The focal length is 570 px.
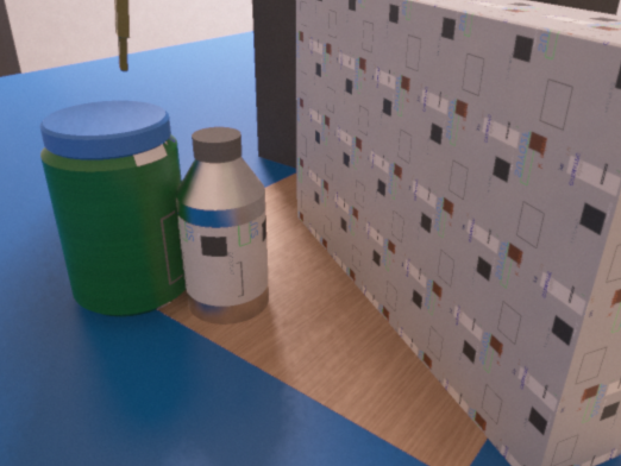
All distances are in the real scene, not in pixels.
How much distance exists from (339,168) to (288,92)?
0.209m

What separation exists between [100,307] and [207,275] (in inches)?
3.08

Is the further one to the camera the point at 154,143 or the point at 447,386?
the point at 154,143

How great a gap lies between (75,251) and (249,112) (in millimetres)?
487

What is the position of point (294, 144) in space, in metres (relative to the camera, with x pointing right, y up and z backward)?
(-0.017, 0.096, -0.616)

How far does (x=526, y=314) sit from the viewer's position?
25.3 centimetres

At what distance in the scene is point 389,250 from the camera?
1.196ft

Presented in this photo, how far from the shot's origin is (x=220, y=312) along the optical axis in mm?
379

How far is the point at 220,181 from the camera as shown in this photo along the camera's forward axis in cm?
34.4

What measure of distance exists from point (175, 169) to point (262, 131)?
28.0 centimetres

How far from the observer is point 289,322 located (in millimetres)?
386

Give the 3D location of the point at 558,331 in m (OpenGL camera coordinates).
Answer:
(0.103, -0.041, -0.236)

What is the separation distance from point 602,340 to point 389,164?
0.158m

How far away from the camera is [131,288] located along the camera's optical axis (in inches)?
14.75

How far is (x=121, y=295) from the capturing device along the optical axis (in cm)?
37.5

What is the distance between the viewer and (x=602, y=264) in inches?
8.29

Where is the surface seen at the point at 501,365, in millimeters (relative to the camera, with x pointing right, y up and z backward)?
(93, -64, -277)

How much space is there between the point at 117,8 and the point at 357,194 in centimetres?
40.9

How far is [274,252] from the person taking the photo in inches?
18.40
